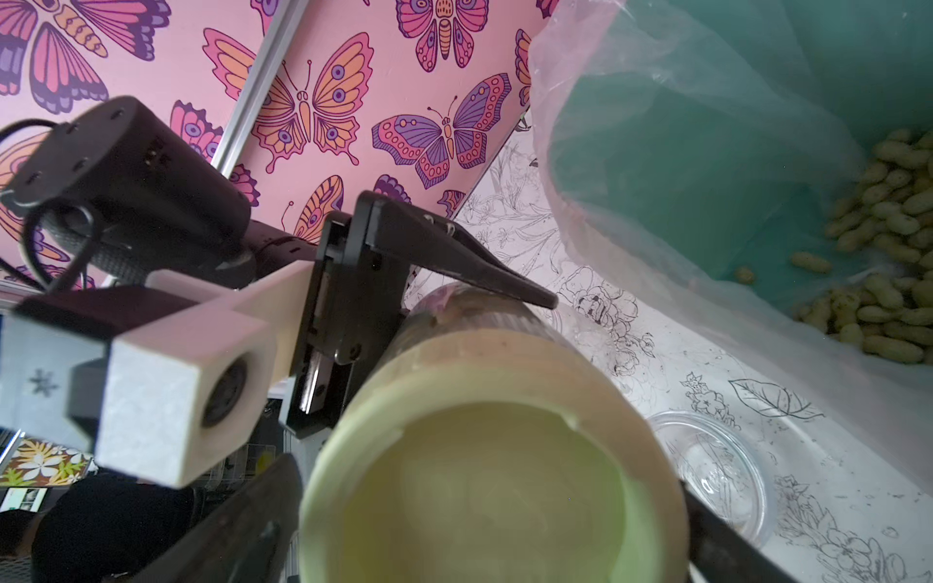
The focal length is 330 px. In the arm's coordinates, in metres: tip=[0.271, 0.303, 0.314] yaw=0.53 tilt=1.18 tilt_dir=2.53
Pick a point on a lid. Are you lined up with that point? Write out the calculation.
Lid: at (711, 456)
Spot straight below the gripper: (711, 489)
Gap right in the image: about 0.008 m
Gap up in the image: about 0.023 m
Image right, in the arm's axes = (cos(yaw), sin(yaw)) = (cos(0.53), sin(0.53)) = (0.863, 0.506)
Image up, in the arm's axes = (-sin(yaw), cos(yaw)) = (-0.506, 0.863)
Move = gap right * image right + gap up * image up = 0.008 * (0.863, 0.506) + 0.023 * (-0.506, 0.863) = (-0.005, 0.024) m
Goal = tip + move = (0.271, 0.303) + (-0.005, 0.024) = (0.266, 0.327) m
Distance to move = sqrt((-0.005)^2 + 0.024^2) = 0.025 m
Lined up (within 0.02 m)? 0.025 >= 0.02, so no
